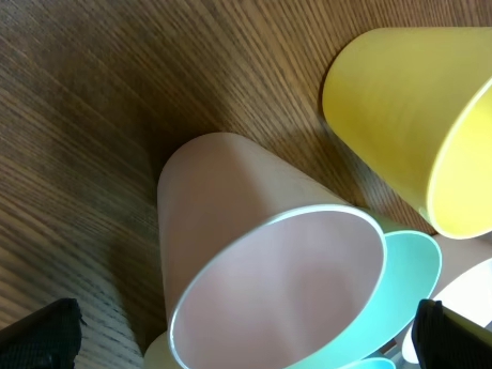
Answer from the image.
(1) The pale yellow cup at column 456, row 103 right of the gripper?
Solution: Yes
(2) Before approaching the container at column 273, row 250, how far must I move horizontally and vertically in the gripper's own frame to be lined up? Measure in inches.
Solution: Right 0.5 in / down 1.0 in
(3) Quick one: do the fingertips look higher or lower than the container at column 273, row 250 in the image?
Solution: Lower
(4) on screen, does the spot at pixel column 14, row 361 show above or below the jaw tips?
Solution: Below
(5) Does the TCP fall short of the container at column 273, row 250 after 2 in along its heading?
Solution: Yes
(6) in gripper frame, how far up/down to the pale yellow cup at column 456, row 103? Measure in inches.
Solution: Up 2.0 in
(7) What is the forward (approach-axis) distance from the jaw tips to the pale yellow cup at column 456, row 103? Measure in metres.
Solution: Approx. 0.031 m
